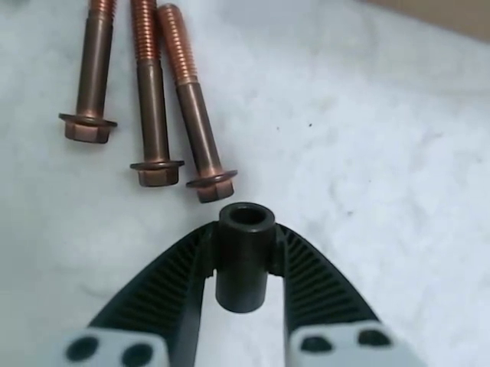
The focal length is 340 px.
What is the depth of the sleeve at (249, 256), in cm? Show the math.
Real size ~ 4.0 cm
Edge pixels: (247, 312), (252, 203)
Apparent size = sqrt((252 - 247)**2 + (312 - 203)**2) = 109 px
Depth = focal length * real size / apparent size = 340 * 4.0 / 109 = 12.5 cm
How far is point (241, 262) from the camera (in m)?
0.12
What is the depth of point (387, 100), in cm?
14.3
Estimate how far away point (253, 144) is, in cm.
14.5
